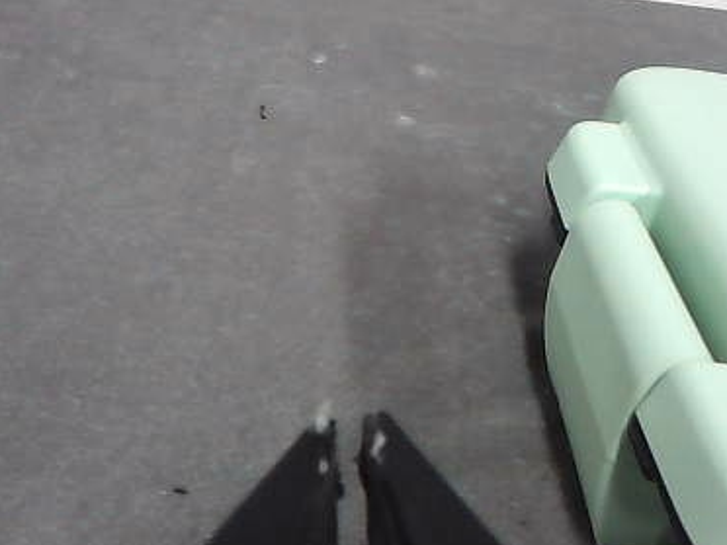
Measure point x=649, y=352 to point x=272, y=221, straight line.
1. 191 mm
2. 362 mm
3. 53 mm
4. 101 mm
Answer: 1.
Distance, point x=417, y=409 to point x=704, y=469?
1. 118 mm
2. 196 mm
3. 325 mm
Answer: 1.
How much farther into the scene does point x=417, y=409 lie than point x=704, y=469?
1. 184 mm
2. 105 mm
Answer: 2.
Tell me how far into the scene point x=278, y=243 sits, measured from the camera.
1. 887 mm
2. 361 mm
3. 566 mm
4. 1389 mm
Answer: 2.
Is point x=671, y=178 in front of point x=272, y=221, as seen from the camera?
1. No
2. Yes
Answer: 2.
